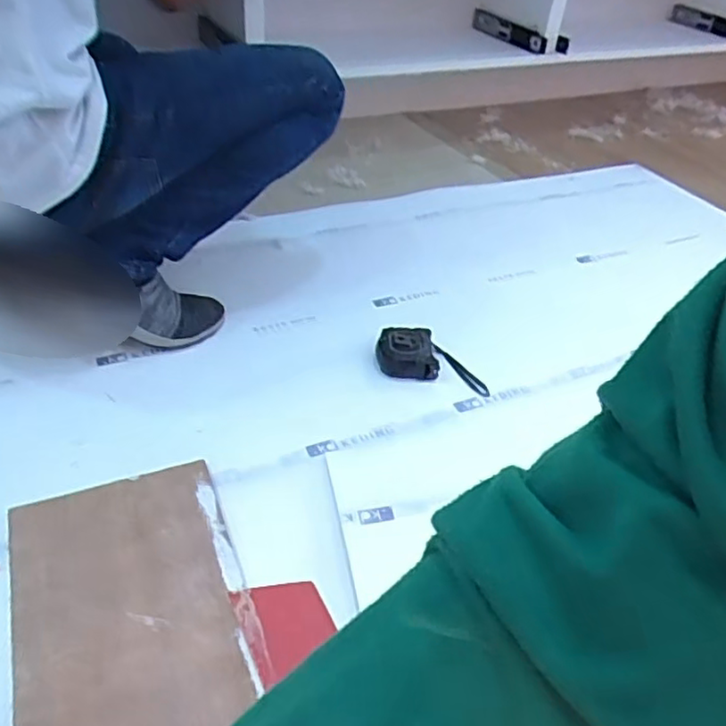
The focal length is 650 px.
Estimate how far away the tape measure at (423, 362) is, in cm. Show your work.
Edge pixels: (377, 362), (486, 385)
Actual span: about 15.7 cm
Span in the image = sqrt((486 - 377)^2 + (385 - 362)^2) = 111 px
Distance = focal length * actual span / span in the image = 650 * 15.7 / 111 = 91.9 cm
